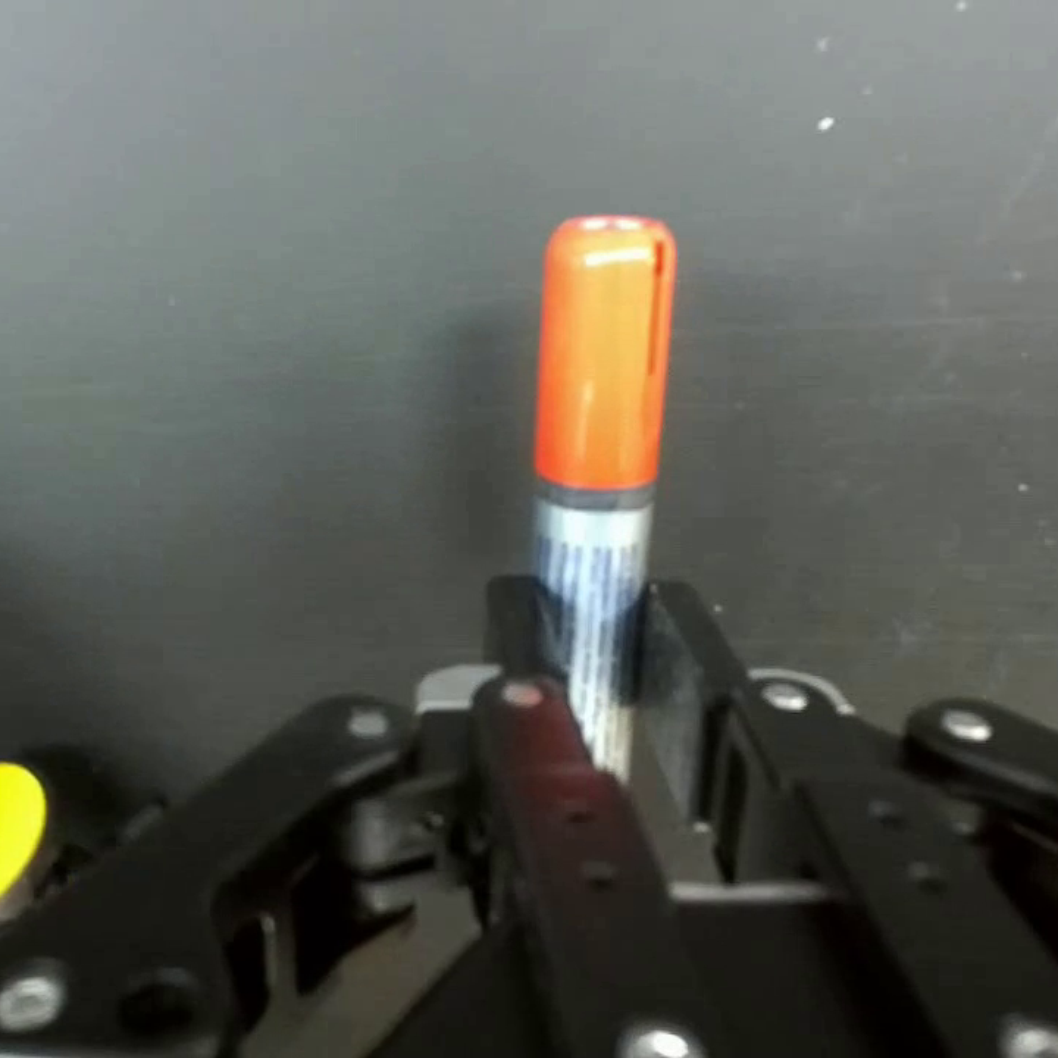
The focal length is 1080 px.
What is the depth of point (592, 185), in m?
0.198
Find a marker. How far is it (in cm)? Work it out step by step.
Location: (610, 262)
Endpoints: (537, 490), (652, 499)
Apparent size = √((652 - 537)² + (499 - 490)²) = 115 px
Physical size ≈ 1.7 cm
Distance = focal length × physical size / apparent size = 1080 × 1.7 / 115 = 16.0 cm
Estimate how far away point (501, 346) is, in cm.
20.8
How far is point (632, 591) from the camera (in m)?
0.166
